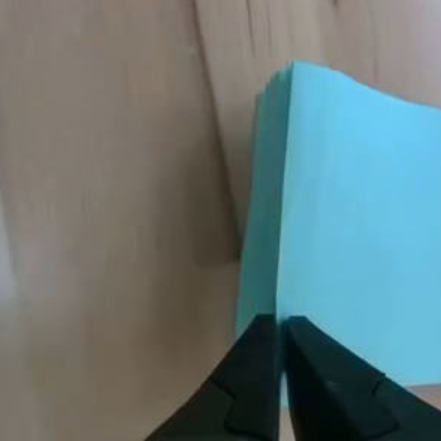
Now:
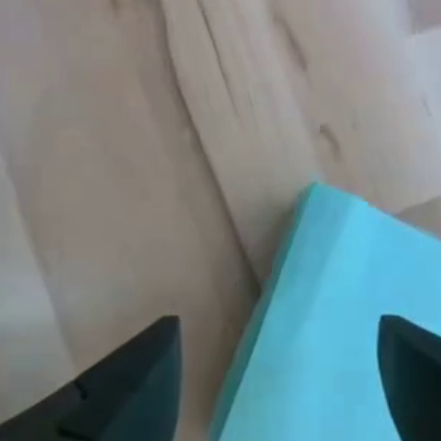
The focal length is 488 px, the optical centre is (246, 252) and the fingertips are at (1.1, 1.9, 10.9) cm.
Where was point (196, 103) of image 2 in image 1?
[208, 14]
